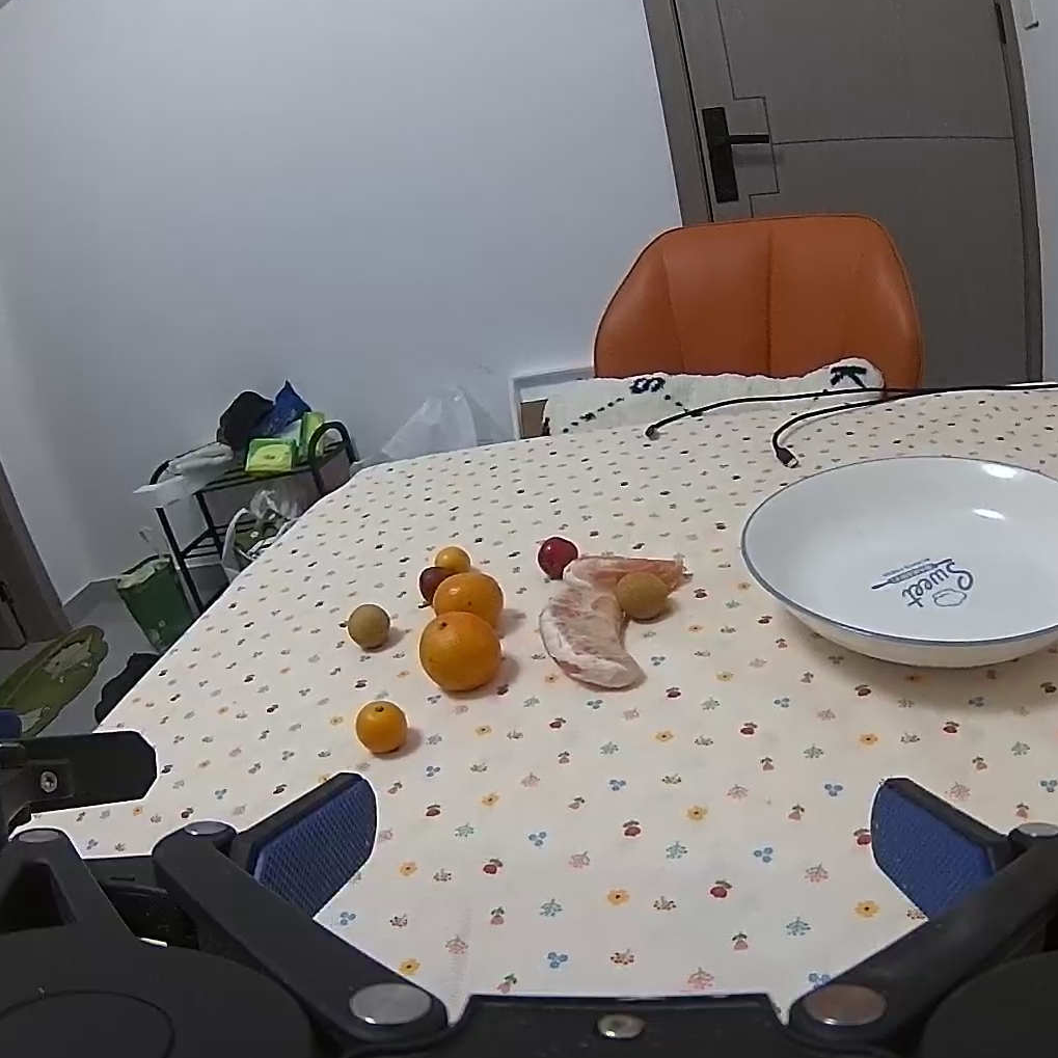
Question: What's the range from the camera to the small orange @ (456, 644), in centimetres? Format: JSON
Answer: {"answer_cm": 38.3}

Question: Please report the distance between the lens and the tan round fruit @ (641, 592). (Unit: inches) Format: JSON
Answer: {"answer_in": 16.6}

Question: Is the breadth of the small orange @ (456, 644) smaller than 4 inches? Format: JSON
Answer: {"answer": true}

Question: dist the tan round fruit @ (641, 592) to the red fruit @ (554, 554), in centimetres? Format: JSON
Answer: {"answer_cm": 8.5}

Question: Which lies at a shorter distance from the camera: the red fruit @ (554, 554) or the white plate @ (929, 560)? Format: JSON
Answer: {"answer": "white plate"}

